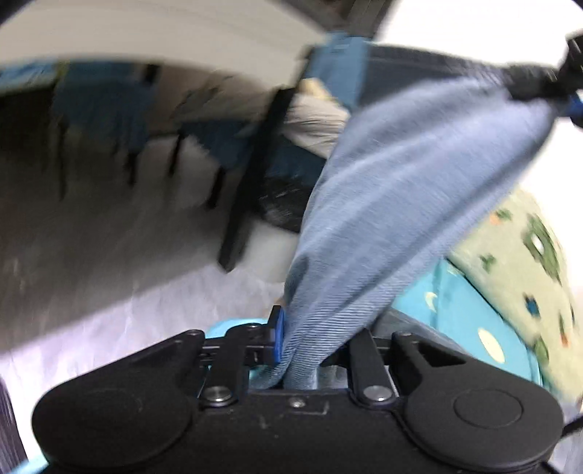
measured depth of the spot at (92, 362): 42.2cm.
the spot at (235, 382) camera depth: 6.4cm.
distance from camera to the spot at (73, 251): 60.4cm.
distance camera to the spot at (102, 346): 46.5cm.
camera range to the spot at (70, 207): 71.8cm.
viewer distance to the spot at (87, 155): 99.1cm.
